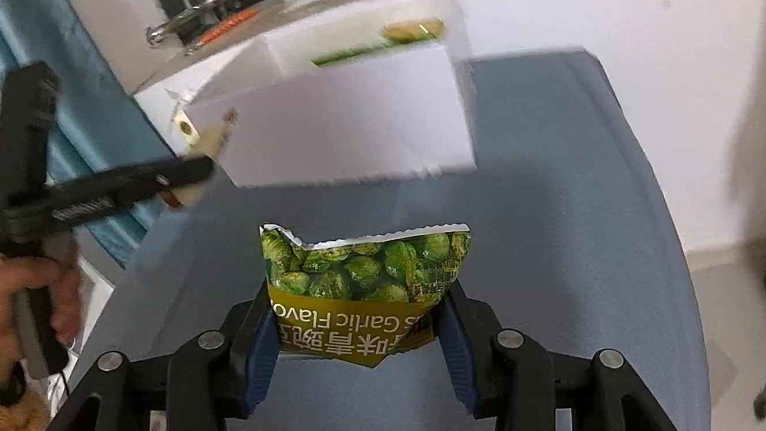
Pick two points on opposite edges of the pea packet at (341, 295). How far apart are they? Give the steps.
Real size ≈ 4.7 cm
Opposite edges: (269, 295), (443, 296)
Size in pixels = sqrt((443 - 269)^2 + (296 - 295)^2) = 174 px
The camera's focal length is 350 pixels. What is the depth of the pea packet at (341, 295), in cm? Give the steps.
Depth = focal length * real size / size in pixels = 350 * 4.7 / 174 = 9.5 cm
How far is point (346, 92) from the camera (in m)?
0.277
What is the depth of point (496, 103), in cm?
35.2
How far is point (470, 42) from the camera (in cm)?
43.5
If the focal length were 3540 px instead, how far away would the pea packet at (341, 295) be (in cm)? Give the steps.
Depth = focal length * real size / size in pixels = 3540 * 4.7 / 174 = 95.6 cm
